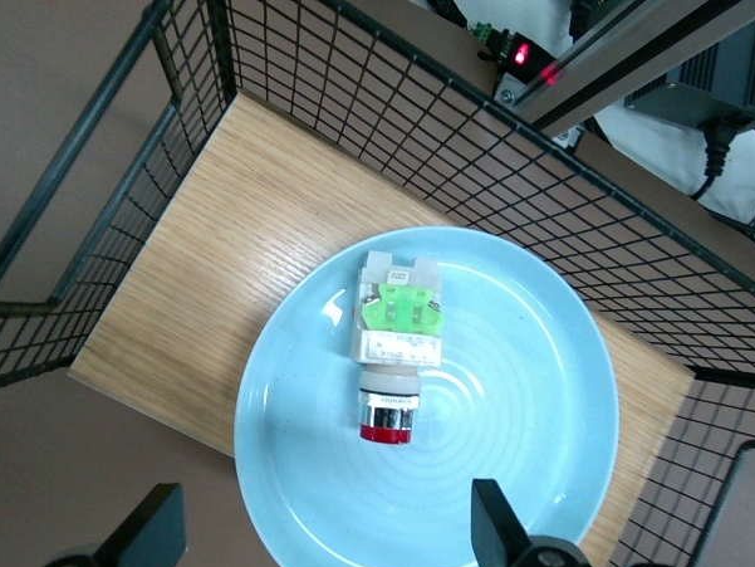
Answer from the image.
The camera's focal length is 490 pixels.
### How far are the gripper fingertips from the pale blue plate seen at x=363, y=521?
3.1 inches.

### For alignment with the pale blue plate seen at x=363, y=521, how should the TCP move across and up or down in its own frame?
Right by 0.5 inches; down by 1.8 inches.

